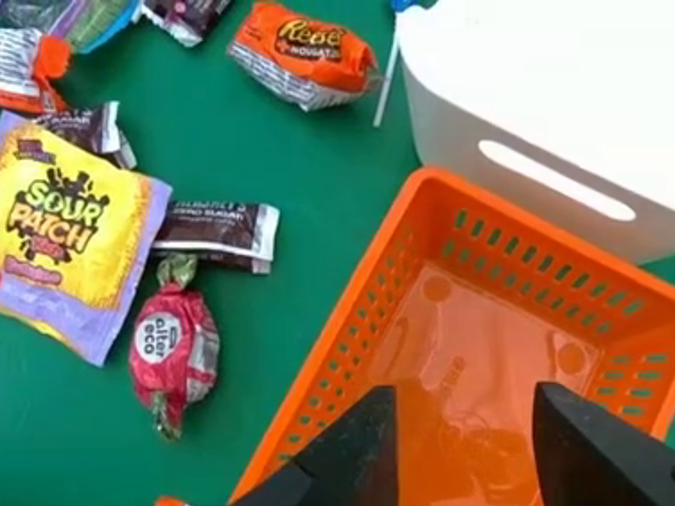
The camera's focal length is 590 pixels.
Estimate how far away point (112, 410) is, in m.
0.240
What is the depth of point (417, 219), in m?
0.211
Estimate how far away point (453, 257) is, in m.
0.238
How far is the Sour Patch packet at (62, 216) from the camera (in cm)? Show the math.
Actual size ≈ 7.2 cm
Edge pixels: (17, 316), (91, 155)
Size in pixels = √((91 - 17)² + (316 - 155)²) = 177 px
Depth = focal length · actual size / size in pixels = 590 · 7.2 / 177 = 24.0 cm
